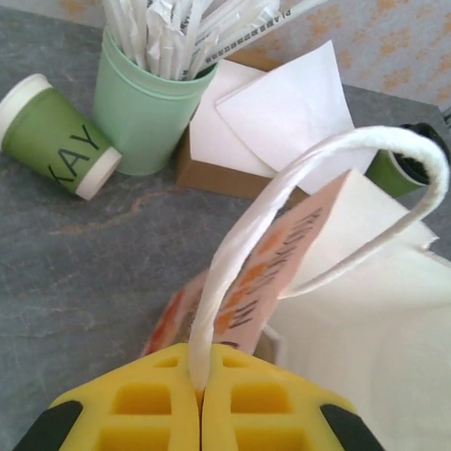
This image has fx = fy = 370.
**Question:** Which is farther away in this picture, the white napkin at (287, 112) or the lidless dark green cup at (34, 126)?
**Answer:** white napkin

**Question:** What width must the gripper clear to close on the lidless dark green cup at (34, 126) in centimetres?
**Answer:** 7.2

